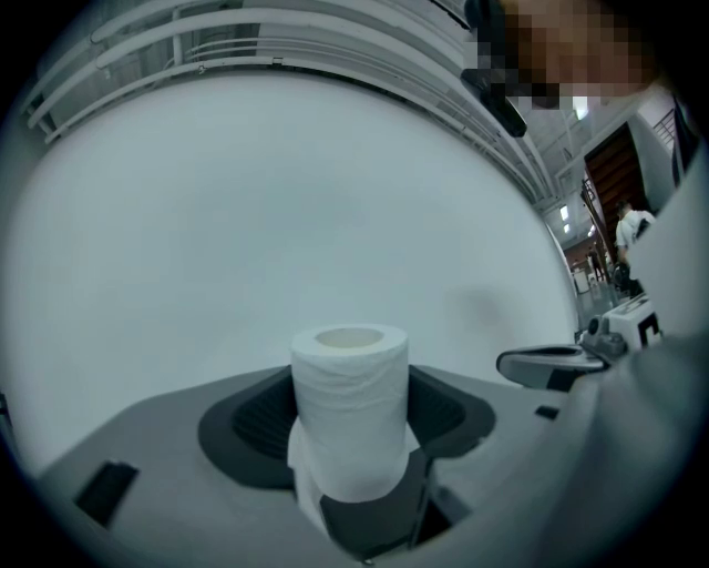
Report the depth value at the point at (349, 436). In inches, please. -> 2.6 in from the camera.
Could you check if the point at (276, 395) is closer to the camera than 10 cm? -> Yep.
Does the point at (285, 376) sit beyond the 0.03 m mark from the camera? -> Yep.
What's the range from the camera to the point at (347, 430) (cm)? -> I'd estimate 6.4 cm.
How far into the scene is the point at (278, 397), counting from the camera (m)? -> 0.063 m, roughly.
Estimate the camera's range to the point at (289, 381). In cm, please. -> It's roughly 7.3 cm from the lens.
